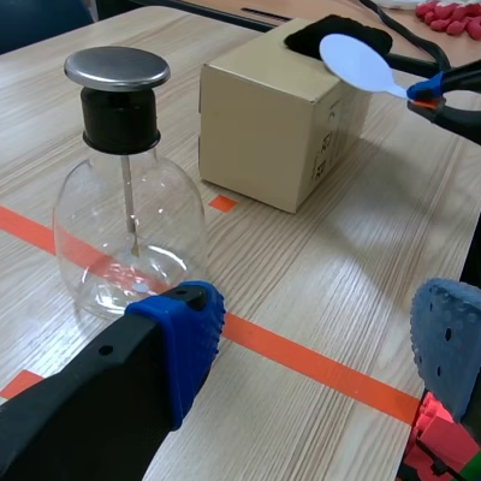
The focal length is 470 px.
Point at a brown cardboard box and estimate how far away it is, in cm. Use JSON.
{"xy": [280, 117], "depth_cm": 36.0}
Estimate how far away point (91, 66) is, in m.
0.222
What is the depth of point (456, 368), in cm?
11.6
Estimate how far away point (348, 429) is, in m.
0.275
